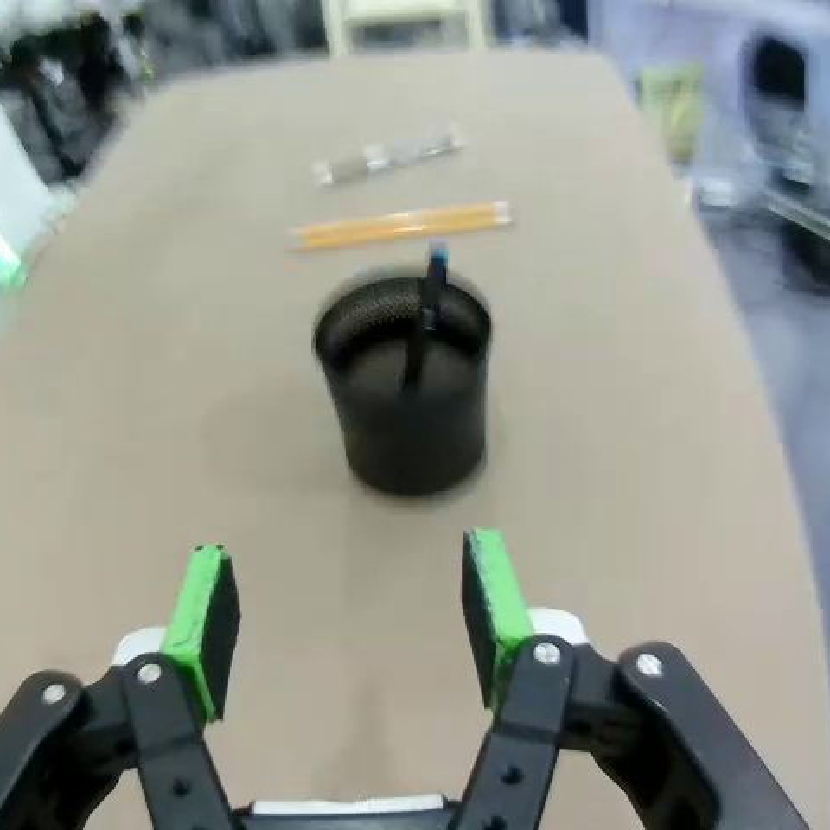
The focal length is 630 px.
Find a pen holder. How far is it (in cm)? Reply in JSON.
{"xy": [414, 440], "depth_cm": 29.6}
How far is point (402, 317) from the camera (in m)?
0.319
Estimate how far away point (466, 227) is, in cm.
46.5
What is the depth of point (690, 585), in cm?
28.4
